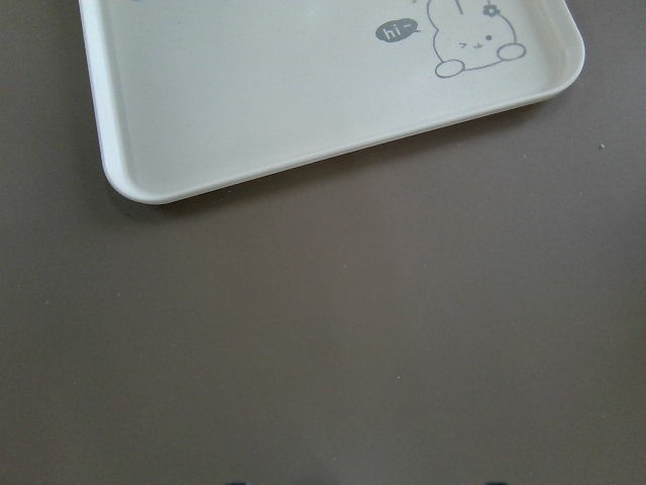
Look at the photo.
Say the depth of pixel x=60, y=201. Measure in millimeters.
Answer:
300
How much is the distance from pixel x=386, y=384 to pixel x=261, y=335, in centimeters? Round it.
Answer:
8
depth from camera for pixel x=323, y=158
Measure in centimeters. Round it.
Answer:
29
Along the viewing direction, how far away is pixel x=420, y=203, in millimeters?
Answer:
283
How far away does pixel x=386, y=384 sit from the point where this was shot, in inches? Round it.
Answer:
10
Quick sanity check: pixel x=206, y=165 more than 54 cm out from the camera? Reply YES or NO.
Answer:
NO.
